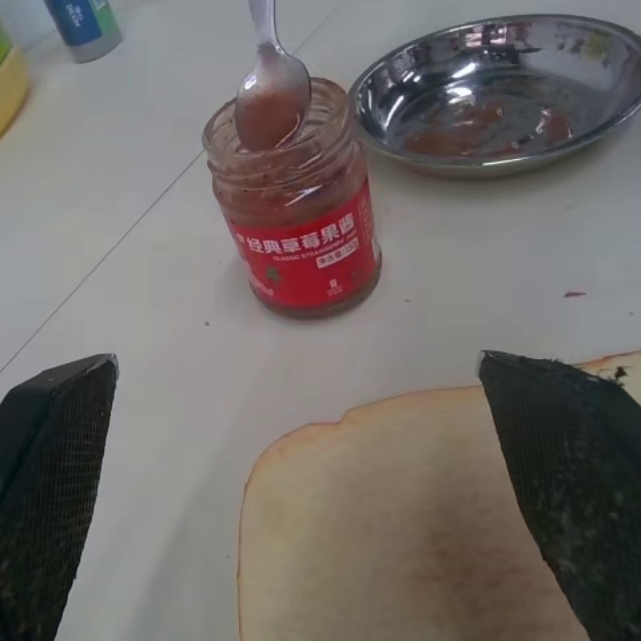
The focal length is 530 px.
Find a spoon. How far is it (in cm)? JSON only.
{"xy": [274, 96], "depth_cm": 17.4}
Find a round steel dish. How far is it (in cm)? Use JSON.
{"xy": [497, 96], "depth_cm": 28.2}
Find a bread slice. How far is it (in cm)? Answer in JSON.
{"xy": [383, 530], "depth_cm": 14.3}
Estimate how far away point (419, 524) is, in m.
0.142
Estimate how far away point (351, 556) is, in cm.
14.1
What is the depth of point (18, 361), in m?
0.254
